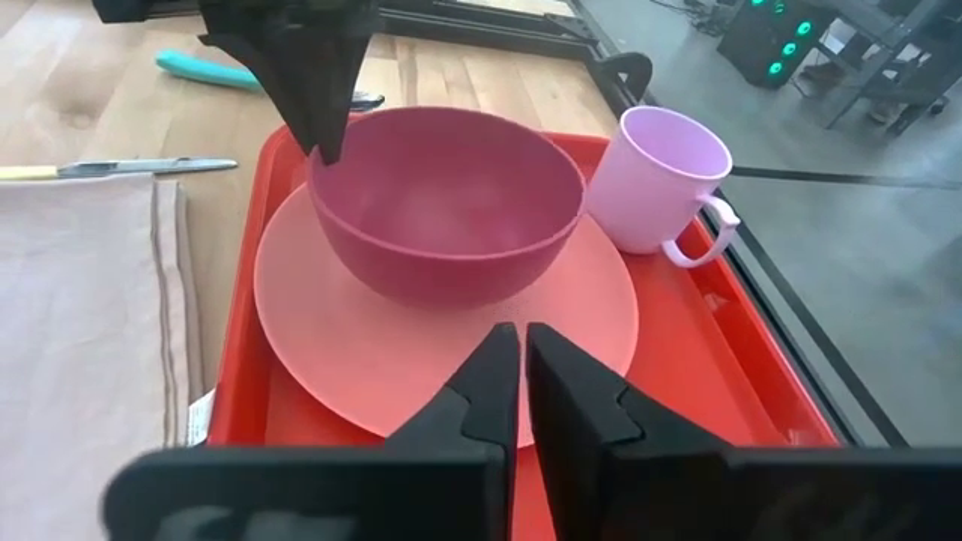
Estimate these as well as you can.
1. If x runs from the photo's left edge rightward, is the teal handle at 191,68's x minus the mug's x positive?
no
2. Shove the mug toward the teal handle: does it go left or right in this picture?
left
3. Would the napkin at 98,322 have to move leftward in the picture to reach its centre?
no
